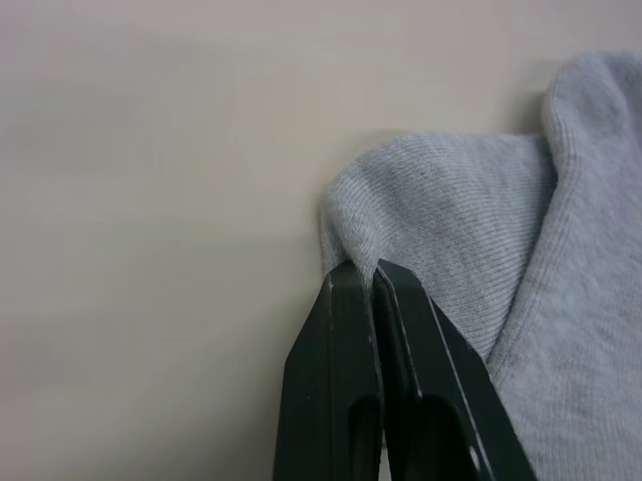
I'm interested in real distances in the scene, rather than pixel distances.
* **distance between the point at 561,333 and the point at 315,236:** 64mm
* **range to the point at 191,359:** 89mm
* **the point at 561,333 distance from lens:** 93mm
* **camera depth of the point at 572,409:** 88mm
* **sensor-to-point at 392,213 distance:** 98mm
* **estimated 3D distance, the point at 572,409 to the point at 482,202:** 52mm
